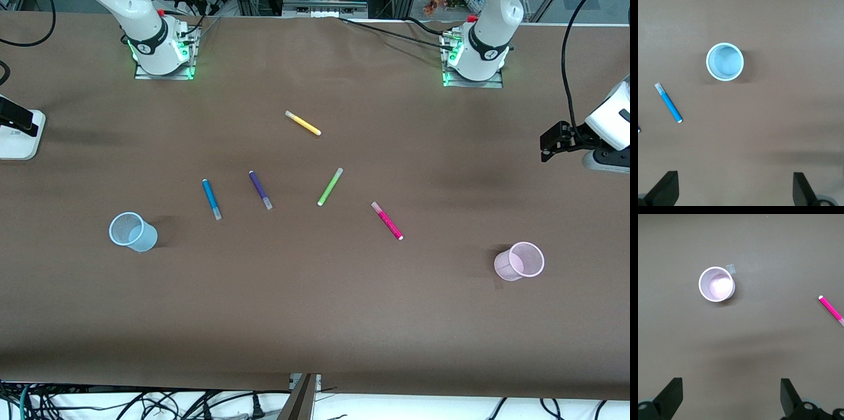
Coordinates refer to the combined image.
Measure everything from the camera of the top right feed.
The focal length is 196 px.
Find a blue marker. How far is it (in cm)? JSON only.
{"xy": [669, 103], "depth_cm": 58.1}
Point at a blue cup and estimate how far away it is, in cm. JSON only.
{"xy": [725, 61], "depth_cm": 55.6}
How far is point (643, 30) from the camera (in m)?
0.537
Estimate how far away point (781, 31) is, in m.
0.541
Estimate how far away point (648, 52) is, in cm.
55.2
